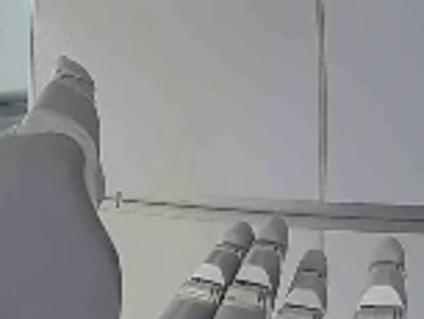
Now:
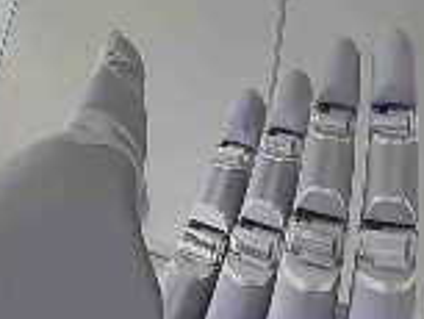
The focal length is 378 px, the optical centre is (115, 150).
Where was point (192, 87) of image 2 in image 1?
[235, 24]
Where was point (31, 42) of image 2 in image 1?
[60, 33]
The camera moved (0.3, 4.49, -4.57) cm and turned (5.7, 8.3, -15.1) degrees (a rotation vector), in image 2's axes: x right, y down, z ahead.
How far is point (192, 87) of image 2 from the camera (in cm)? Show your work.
In image 1: (235, 24)
Lens distortion: too large to triangulate
Depth ≈ 103.4 cm
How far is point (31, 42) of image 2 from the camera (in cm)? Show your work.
In image 1: (60, 33)
Lens distortion: too large to triangulate
Depth ≈ 127.2 cm
